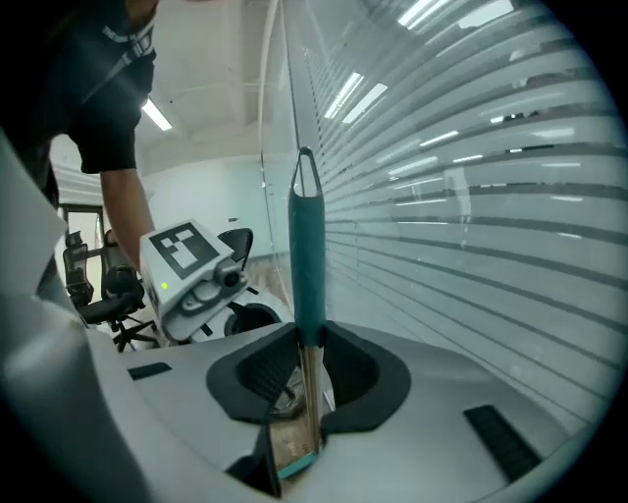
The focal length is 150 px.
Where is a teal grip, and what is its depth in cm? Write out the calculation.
Position in the image: (306, 212)
Opposite edges: (290, 247), (324, 246)
Span in pixels = √((324 − 290)² + (247 − 246)²) = 34 px
True span ≈ 2.2 cm
Depth = focal length × true span / span in pixels = 150 × 2.2 / 34 = 9.7 cm
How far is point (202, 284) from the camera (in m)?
0.123
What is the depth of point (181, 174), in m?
2.548
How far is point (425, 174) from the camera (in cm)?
11.4
